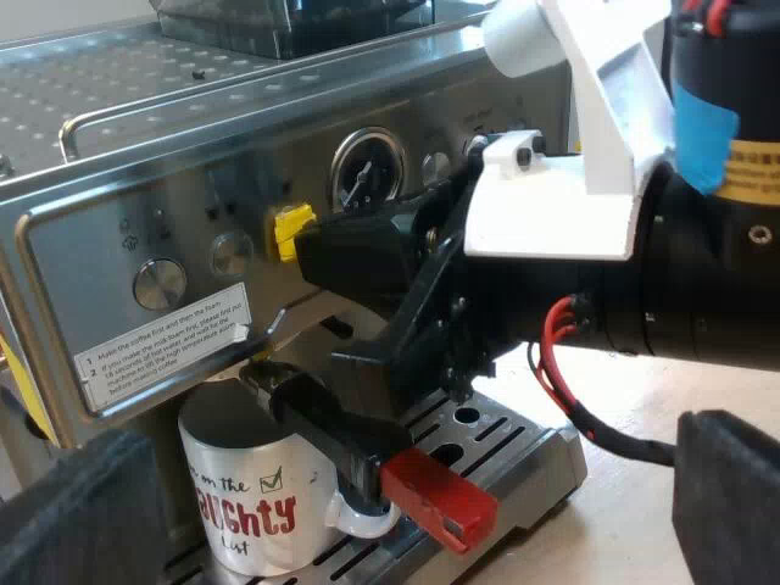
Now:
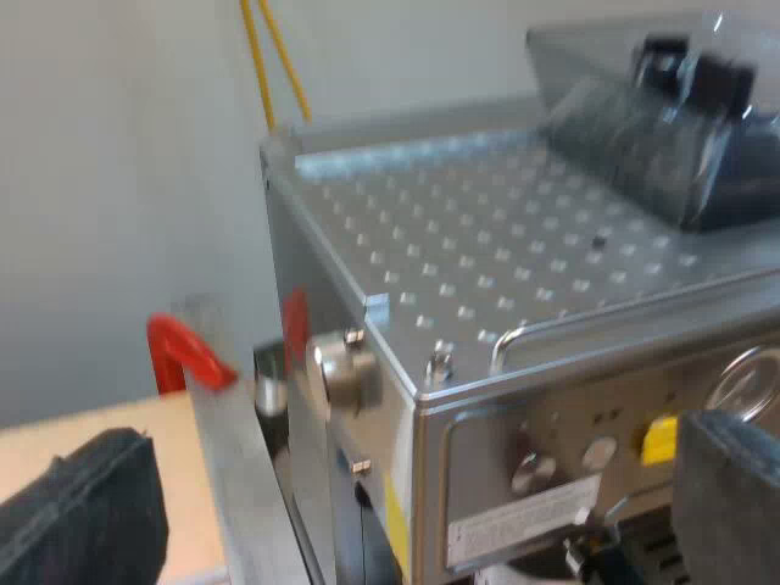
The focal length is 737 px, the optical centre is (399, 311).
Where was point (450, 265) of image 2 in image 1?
[33, 109]
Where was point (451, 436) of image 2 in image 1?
[29, 236]
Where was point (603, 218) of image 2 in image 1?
[208, 64]
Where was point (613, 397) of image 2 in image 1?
[220, 188]
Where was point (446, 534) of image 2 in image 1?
[74, 367]
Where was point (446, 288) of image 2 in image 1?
[24, 121]
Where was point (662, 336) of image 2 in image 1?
[247, 115]
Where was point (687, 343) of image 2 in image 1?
[278, 123]
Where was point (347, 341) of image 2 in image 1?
out of view
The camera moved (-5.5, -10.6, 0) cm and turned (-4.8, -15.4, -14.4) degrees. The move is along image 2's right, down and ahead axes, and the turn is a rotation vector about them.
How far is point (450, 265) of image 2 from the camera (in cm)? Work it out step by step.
In image 1: (33, 109)
Lens distortion: small
Corrected for the turn = (33, 109) rotated by (4.8, 15.4, 14.4) degrees = (311, 3)
Parallax in y = 3 - 265 = -262 px
Pixels from centre = 3 - 311 = -308 px
Depth = (focal length × move down - pixels from centre × move ahead) / parallax = (737 × (-10.6) - (-308) × 0) / (-262) = (-7812.2 - 0) / (-262) = -7812.2 / (-262) = 29.8 cm
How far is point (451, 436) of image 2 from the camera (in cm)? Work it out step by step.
In image 1: (29, 236)
Lens distortion: small
Corrected for the turn = (29, 236) rotated by (4.8, 15.4, 14.4) degrees = (281, 122)
Parallax in y = 122 - 436 = -314 px
Pixels from centre = 122 - 311 = -189 px
Depth = (focal length × move down - pixels from centre × move ahead) / parallax = (737 × (-10.6) - (-189) × 0) / (-314) = (-7812.2 - 0) / (-314) = -7812.2 / (-314) = 24.9 cm
